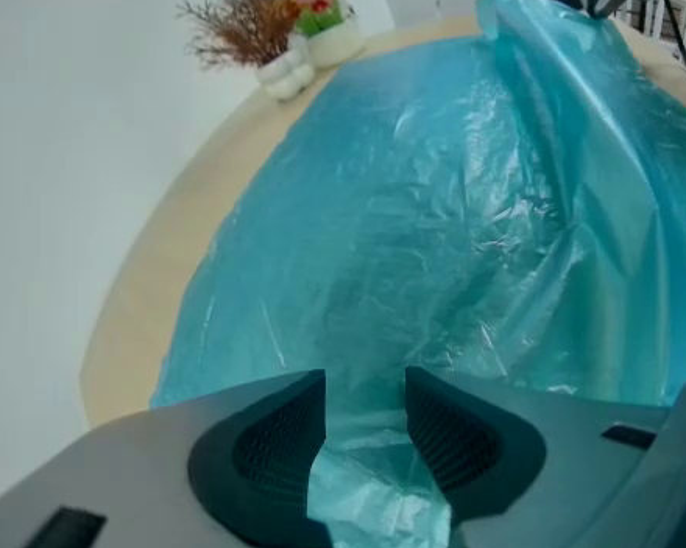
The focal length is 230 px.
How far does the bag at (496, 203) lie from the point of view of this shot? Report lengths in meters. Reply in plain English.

Approximately 0.111 m.

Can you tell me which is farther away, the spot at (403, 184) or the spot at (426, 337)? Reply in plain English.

The spot at (403, 184), by depth.

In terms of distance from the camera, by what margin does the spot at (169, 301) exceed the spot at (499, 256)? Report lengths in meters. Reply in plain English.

It's 0.149 m farther away.

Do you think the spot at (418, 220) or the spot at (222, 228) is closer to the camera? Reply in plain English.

The closer one is the spot at (418, 220).

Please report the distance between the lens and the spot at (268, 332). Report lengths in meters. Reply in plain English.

The depth is 0.142 m.

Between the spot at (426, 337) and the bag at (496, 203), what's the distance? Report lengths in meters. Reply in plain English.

About 0.083 m.

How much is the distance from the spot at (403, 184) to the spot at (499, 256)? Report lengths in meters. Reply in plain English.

The distance is about 0.072 m.

